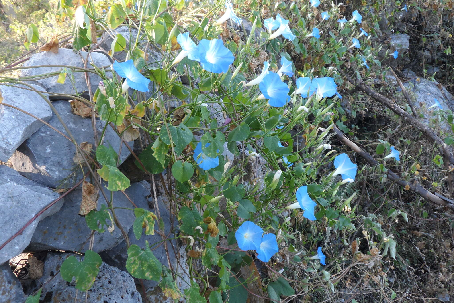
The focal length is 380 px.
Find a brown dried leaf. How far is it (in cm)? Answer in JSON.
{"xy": [88, 198], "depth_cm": 67.0}
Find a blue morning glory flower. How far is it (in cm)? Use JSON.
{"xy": [214, 56], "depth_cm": 68.3}
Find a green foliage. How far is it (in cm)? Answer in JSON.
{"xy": [81, 270], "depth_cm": 63.3}
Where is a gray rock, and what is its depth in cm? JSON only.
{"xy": [60, 150], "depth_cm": 71.5}
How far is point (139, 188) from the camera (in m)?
0.87
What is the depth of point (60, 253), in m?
0.72
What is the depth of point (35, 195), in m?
0.66
